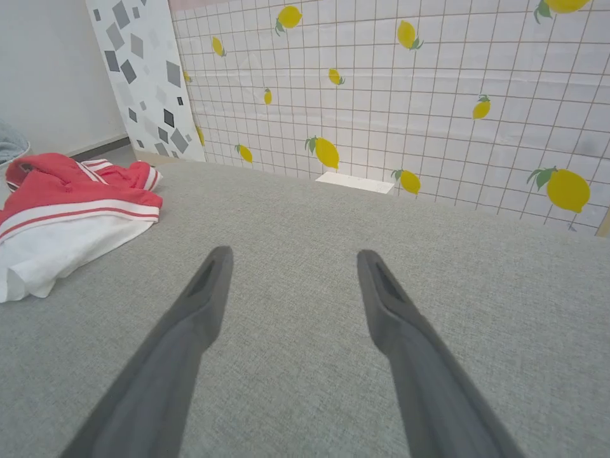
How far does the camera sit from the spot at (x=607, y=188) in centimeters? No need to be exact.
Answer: 66 centimetres
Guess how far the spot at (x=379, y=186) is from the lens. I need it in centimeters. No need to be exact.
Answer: 89 centimetres
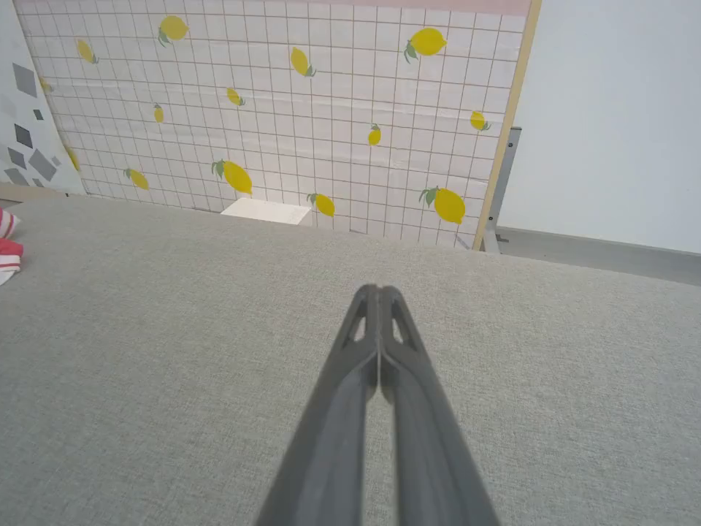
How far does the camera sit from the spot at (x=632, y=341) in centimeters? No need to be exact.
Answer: 31 centimetres
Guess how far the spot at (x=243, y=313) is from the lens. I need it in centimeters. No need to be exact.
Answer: 32 centimetres
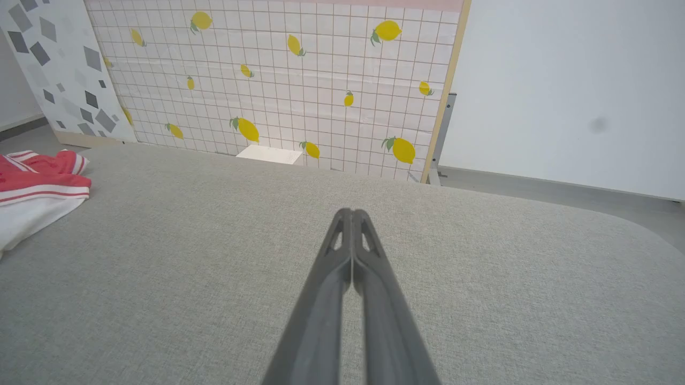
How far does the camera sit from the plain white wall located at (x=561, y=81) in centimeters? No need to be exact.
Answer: 86 centimetres
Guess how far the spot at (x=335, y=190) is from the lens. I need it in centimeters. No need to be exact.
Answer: 41 centimetres
